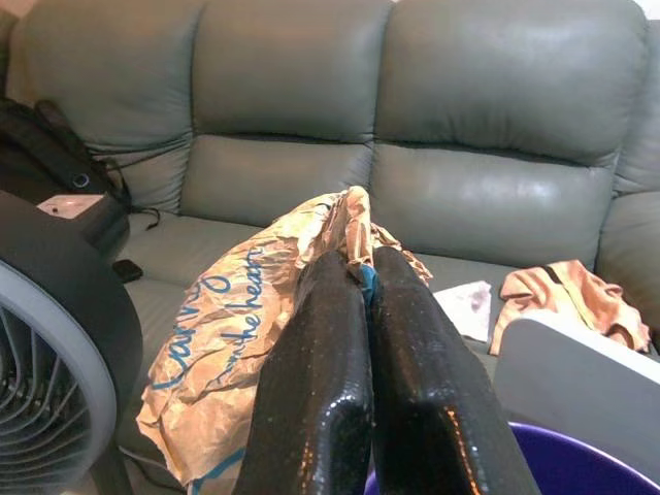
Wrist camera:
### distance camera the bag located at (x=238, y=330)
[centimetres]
Relative to the camera, the bag located at (x=238, y=330) sits at a depth of 12.1 centimetres.

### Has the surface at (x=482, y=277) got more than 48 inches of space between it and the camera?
No.

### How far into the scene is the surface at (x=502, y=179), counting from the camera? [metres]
Along the camera's viewing axis, the surface at (x=502, y=179) is 0.931 metres out.

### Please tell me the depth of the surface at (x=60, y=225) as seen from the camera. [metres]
In camera coordinates, the surface at (x=60, y=225) has a depth of 0.293 metres.

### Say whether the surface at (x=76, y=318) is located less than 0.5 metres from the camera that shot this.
Yes.

